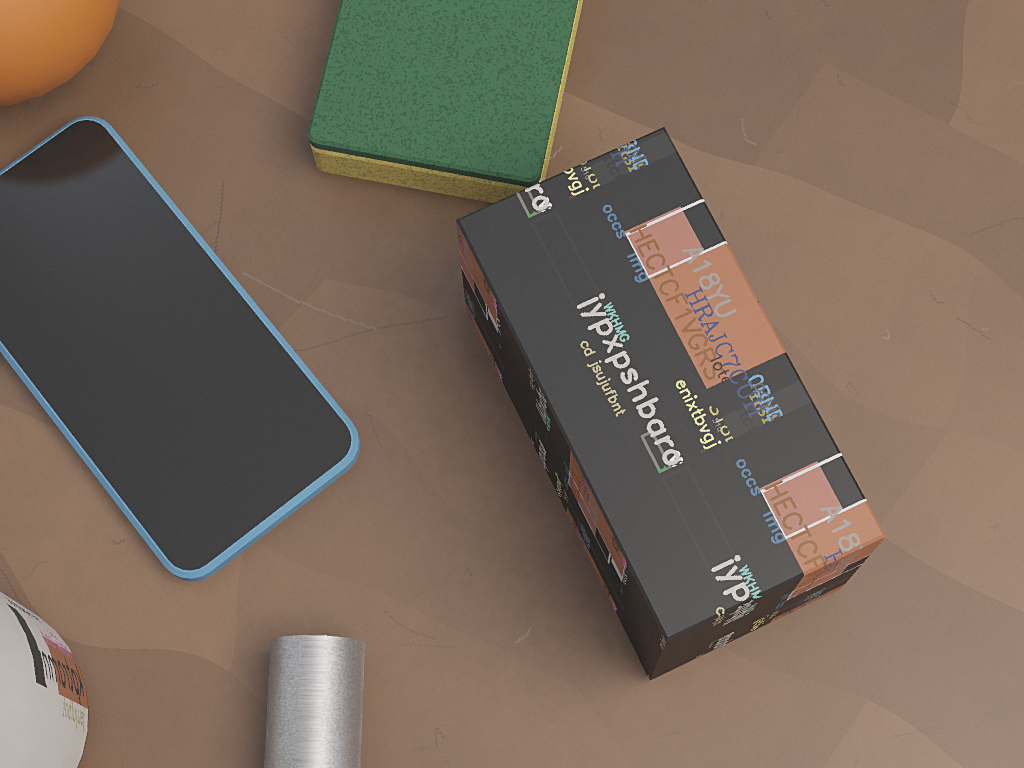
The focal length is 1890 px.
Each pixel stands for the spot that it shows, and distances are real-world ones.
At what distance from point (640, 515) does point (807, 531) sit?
4.3 centimetres

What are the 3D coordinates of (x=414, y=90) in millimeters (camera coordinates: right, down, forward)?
(-30, -89, 574)

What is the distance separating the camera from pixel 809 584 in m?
0.504

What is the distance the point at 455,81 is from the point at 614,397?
0.438 ft

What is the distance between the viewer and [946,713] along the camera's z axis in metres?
0.544

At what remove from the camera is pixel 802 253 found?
0.584 metres

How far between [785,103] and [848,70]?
0.023m

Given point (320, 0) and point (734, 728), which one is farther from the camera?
point (320, 0)

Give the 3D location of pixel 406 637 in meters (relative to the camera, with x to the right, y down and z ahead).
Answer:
(-0.031, 0.074, 0.552)

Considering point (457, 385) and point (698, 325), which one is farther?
point (457, 385)

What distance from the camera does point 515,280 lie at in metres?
0.502

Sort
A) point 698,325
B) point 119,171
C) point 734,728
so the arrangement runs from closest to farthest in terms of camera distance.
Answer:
point 698,325 < point 734,728 < point 119,171

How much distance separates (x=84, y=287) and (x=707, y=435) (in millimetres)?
205

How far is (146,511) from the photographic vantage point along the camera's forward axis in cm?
55.5

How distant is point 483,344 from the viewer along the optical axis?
57.7 cm

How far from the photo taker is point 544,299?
50.0 centimetres

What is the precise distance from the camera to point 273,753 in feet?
1.711
